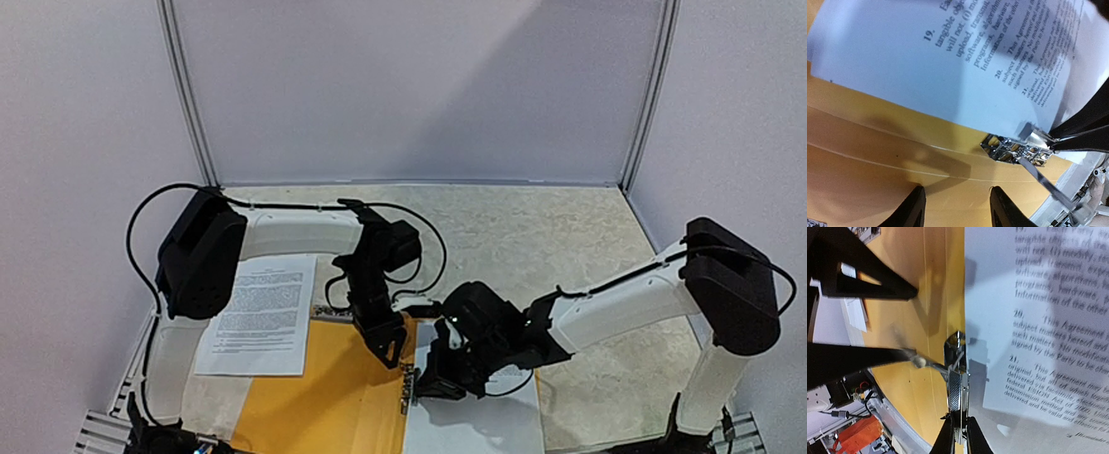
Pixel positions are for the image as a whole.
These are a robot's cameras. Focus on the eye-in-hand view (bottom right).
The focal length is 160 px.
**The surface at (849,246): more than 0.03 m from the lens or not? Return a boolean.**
True

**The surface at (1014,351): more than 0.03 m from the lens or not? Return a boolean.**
True

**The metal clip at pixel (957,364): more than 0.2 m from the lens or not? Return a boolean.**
False

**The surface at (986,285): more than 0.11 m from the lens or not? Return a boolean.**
False

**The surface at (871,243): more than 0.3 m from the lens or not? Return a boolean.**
False

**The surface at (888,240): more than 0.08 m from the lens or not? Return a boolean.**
True

